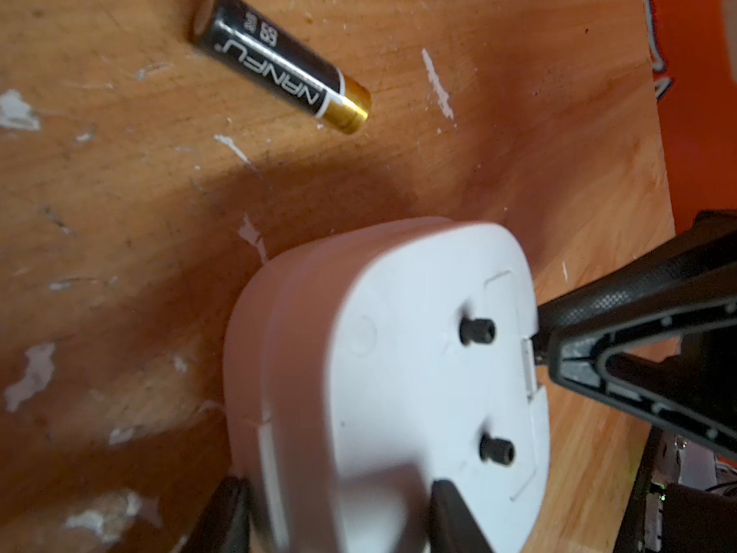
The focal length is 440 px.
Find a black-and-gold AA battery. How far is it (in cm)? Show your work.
Location: (234, 33)
Endpoints: (199, 8), (363, 123)
Apparent size = √((363 - 199)² + (123 - 8)²) = 200 px
Real size ≈ 4.9 cm
Distance = focal length × real size / apparent size = 440 × 4.9 / 200 = 10.8 cm
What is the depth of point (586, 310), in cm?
14.6
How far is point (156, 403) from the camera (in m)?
0.10
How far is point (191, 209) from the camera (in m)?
0.10
